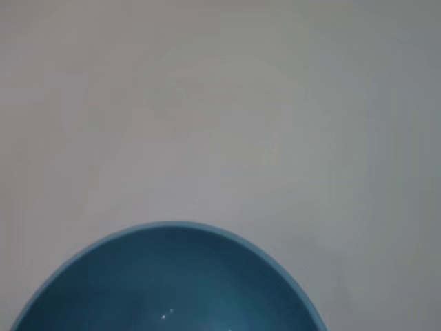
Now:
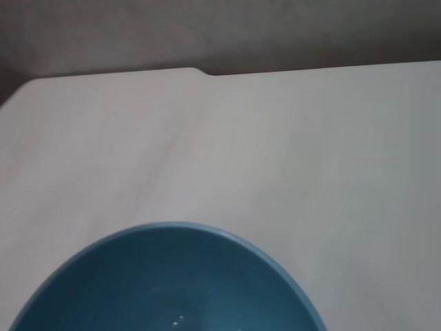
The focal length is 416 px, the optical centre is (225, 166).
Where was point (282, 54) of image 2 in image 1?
out of view
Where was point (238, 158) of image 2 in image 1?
[108, 41]
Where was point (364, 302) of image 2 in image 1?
[208, 203]
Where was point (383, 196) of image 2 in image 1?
[249, 104]
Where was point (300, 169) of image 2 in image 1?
[173, 64]
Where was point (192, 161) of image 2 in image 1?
[55, 35]
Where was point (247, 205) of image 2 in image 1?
[110, 95]
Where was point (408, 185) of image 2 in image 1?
[275, 96]
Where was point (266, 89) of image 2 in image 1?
out of view
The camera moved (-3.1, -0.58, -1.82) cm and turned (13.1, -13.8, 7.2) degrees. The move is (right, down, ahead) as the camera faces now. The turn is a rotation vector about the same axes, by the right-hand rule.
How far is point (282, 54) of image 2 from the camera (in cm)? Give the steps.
Match in image 1: out of view, so can't triangulate
Estimated depth ≈ 52.6 cm
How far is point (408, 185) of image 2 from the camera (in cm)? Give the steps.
Match in image 1: (275, 96)
Lens distortion: small
Without the rotation = (275, 96) rotated by (-13.1, 13.8, -7.2) degrees = (377, 178)
Parallax in x = 377 − 408 = -31 px
Pixels from centre = 377 − 225 = 152 px
Depth = (focal length × move right − pixels from centre × move ahead) / parallax = (416 × (-3.1) − 152 × (-1.82)) / (-31) = (-1289.6 − (-276.64)) / (-31) = -1012.96 / (-31) = 32.7 cm
